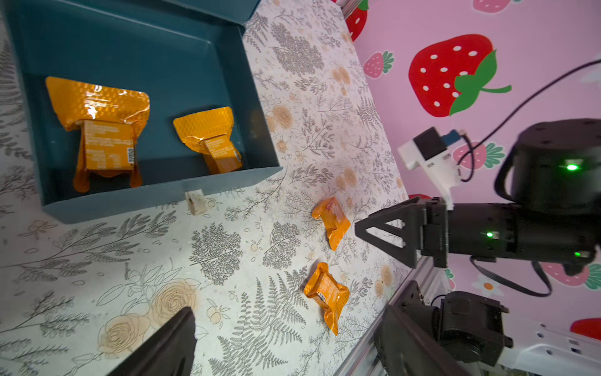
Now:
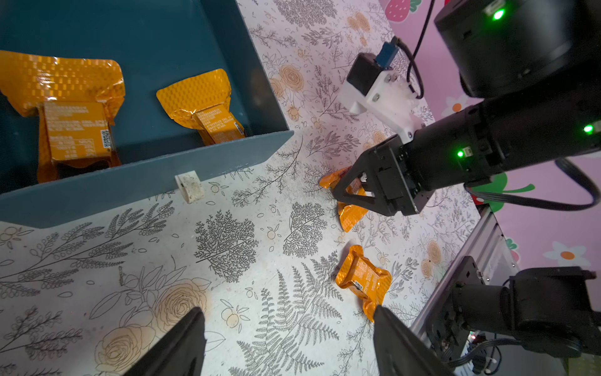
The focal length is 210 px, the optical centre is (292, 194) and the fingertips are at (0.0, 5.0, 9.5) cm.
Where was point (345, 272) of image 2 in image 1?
[312, 285]
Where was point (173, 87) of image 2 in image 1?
[188, 117]
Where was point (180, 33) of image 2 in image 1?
[195, 71]
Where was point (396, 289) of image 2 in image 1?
[353, 303]
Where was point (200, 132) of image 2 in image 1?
[205, 156]
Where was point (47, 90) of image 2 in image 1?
[86, 110]
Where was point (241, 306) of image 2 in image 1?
[224, 306]
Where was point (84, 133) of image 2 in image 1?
[113, 148]
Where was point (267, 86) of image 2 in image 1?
[265, 127]
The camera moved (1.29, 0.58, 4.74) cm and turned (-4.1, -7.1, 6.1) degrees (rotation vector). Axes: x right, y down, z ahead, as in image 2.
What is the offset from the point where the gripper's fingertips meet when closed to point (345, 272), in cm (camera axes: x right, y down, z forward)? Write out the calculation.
Same point in image 1: (312, 285)
Lens distortion: small
Without the rotation = (312, 285) rotated by (4.1, 7.1, -6.1) degrees = (347, 265)
Parallax in y = 265 − 272 = -7 px, too small to triangulate
Depth ≈ 24.0 cm
Right of the camera ≈ 6.0 cm
Down from the camera ≈ 8.3 cm
Offset = (right, down, depth) − fingertips = (6.0, 8.3, 24.0) − (0.0, 5.0, 9.5) = (6.0, 3.3, 14.5) cm
Between the fingers? no
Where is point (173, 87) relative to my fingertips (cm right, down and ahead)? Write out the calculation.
Same point in image 1: (188, 117)
Lens distortion: small
Without the rotation = (188, 117) rotated by (4.1, 7.1, -6.1) degrees = (208, 114)
Parallax in x = 208 − 173 = 35 px
Pixels from centre = 208 − 292 = -84 px
Depth = (focal length × move right − pixels from centre × move ahead) / parallax = (210 × 1.29 − (-84) × 4.74) / 35 = (270.9 − (-398.16)) / 35 = 669.06 / 35 = 19.1 cm
Right of the camera ≈ -10.8 cm
Down from the camera ≈ -9.1 cm
Offset = (right, down, depth) − fingertips = (-10.8, -9.1, 19.1) − (0.0, 5.0, 9.5) = (-10.8, -14.1, 9.6) cm
Between the fingers? no
